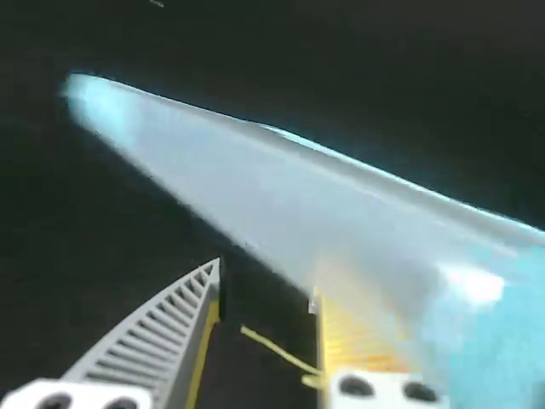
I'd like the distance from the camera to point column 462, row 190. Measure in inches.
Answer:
10.6
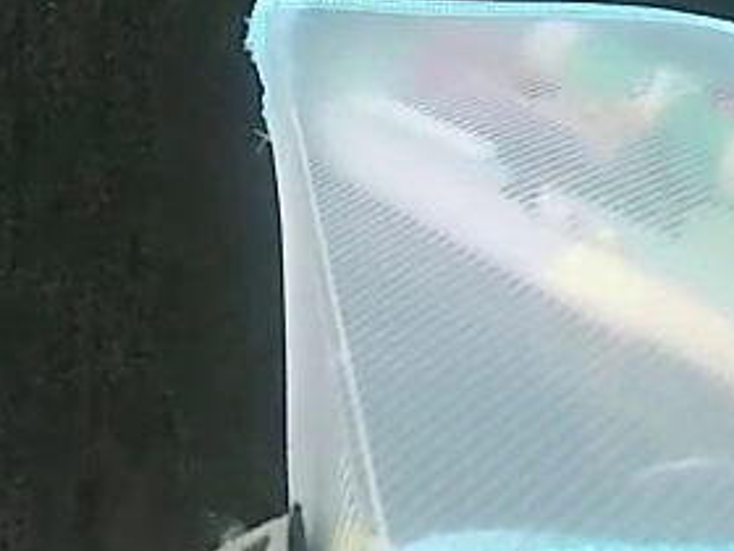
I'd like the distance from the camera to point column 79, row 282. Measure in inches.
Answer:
13.5
